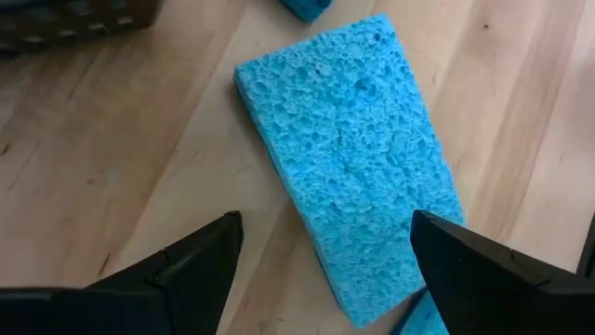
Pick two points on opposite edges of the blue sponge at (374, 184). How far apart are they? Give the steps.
Real size ≈ 9.7 cm
Endpoints: (306, 40), (422, 286)
Size in the image = √((422 − 306)² + (286 − 40)²) = 272 px
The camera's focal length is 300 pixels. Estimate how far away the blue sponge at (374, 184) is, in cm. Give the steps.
Distance = focal length × real size / size in the image = 300 × 9.7 / 272 = 10.7 cm
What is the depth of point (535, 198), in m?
0.15
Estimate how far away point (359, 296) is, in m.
0.10
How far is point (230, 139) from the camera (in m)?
0.10
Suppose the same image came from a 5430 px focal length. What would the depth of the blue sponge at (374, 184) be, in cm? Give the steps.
Distance = focal length × real size / size in the image = 5430 × 9.7 / 272 = 193.6 cm
